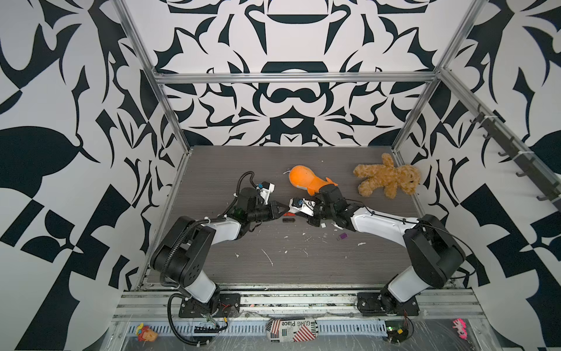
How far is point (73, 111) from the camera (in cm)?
59.6
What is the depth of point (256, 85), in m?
0.98
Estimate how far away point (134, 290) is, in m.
0.83
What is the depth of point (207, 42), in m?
0.84
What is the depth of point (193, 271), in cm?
46.1
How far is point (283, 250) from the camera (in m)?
0.88
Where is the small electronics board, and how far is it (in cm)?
(395, 329), 72.5 cm
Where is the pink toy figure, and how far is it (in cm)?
(461, 326), 71.2 cm
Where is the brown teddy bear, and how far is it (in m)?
(405, 178), 1.000 m
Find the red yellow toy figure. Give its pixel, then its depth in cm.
(143, 333), 67.8 cm
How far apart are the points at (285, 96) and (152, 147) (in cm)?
63.8
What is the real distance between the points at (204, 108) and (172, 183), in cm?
41.2
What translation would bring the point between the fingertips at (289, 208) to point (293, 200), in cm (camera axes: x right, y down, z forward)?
1.1, -4.7, -10.4
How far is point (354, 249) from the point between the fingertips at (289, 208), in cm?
30.3
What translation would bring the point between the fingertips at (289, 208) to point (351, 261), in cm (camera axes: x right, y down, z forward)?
23.7, 19.7, -2.1
